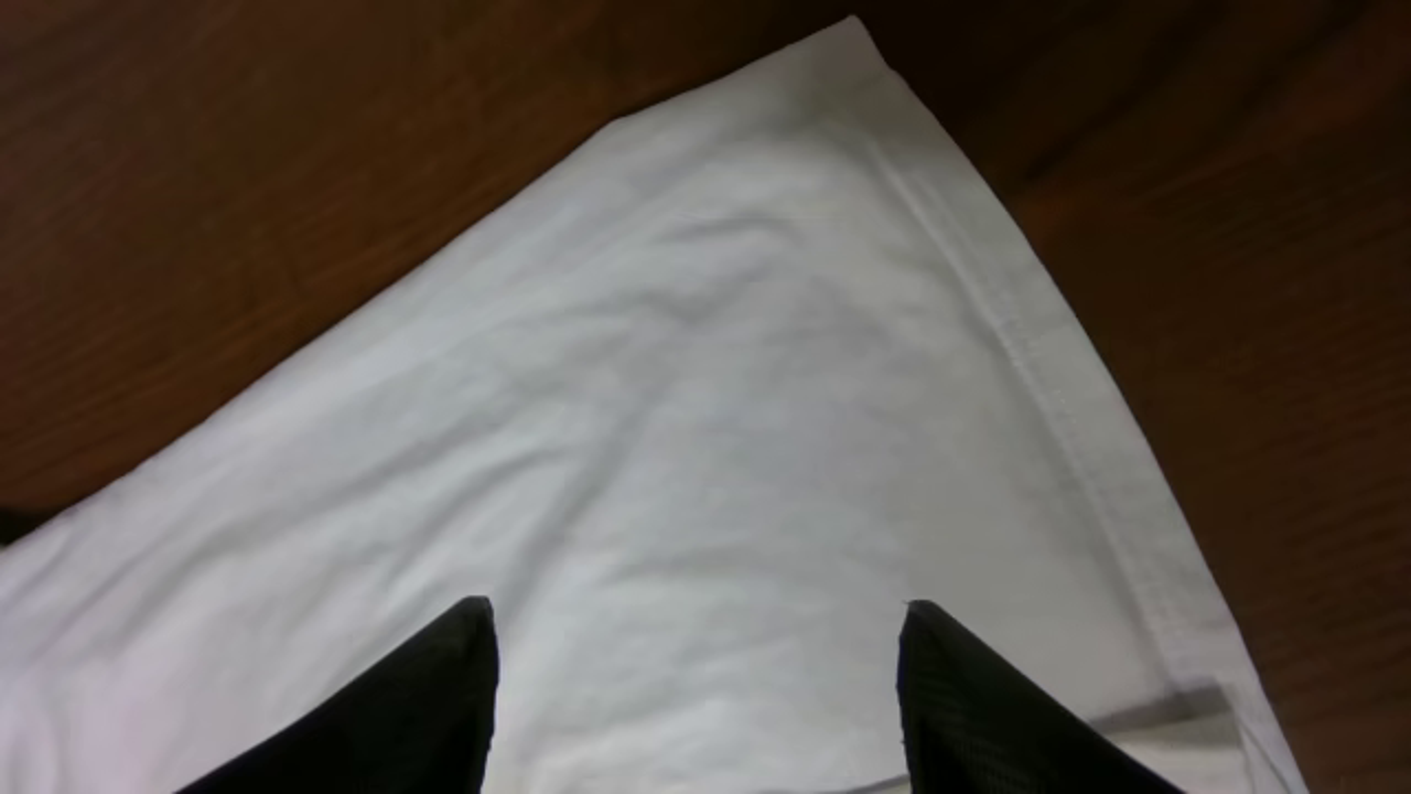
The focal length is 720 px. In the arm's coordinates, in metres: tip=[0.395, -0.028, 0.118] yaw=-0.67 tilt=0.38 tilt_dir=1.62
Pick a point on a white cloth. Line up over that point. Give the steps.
White cloth: at (717, 415)
Spot straight below the gripper: (807, 450)
Error right in the picture ~ -0.027 m
Error up in the picture ~ 0.009 m
Picture right, in the arm's axes = (cos(yaw), sin(yaw)) = (cos(-0.67), sin(-0.67)) = (0.784, -0.621)
Picture up, in the arm's axes = (-sin(yaw), cos(yaw)) = (0.621, 0.784)
Move = error right * picture right + error up * picture up = -0.027 * (0.784, -0.621) + 0.009 * (0.621, 0.784) = (-0.016, 0.024) m
Goal = tip + move = (0.395, -0.028) + (-0.016, 0.024) = (0.379, -0.004) m
Distance to move = sqrt((-0.016)**2 + 0.024**2) = 0.029 m
Lined up already (within 0.02 m)? 0.029 >= 0.02, so no
